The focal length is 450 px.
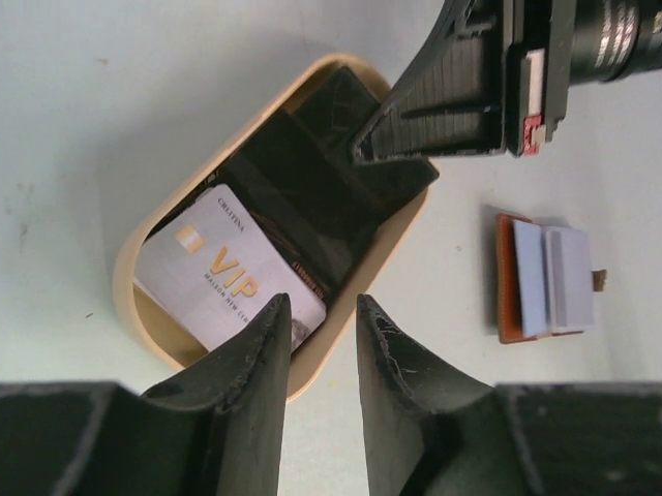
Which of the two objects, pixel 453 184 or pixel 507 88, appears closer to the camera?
pixel 507 88

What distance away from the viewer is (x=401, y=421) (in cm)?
5.6

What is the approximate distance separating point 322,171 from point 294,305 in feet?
0.232

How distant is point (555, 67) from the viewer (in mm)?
198

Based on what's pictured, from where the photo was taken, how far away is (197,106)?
0.232 m

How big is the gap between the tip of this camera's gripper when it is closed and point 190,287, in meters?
0.072

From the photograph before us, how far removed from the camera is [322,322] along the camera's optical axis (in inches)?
8.93

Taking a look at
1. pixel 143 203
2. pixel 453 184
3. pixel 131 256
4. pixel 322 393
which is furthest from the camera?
pixel 453 184

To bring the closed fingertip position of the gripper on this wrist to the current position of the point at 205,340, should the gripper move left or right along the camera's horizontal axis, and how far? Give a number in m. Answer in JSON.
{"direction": "left", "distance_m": 0.053}

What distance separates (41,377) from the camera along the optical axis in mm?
180

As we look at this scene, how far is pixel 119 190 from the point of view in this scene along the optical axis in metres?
0.205

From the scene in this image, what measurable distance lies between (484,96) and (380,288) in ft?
0.432

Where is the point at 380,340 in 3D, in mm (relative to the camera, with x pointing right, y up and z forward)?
(11, -21, 100)

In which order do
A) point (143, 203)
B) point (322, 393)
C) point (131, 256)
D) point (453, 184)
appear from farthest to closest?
point (453, 184)
point (322, 393)
point (143, 203)
point (131, 256)

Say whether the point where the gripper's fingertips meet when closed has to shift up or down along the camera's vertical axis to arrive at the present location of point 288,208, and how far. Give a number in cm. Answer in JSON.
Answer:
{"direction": "up", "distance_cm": 3.8}

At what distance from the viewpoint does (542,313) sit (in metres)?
0.382

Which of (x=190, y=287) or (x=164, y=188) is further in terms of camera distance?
(x=164, y=188)

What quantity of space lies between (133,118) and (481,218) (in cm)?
27.0

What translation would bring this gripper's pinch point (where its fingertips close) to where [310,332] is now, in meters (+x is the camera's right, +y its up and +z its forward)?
(-0.007, -0.024, 0.072)

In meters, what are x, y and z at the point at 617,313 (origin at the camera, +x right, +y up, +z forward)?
(0.321, -0.074, 0.498)

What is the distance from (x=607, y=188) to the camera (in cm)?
51.6

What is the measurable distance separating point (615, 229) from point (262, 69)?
0.461 metres

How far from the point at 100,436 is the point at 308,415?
0.236 meters

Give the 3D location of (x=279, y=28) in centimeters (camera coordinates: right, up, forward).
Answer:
(-3.1, 13.3, 26.7)

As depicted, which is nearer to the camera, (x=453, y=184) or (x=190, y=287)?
(x=190, y=287)

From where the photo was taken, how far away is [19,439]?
31 mm

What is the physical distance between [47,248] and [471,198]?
0.294 m
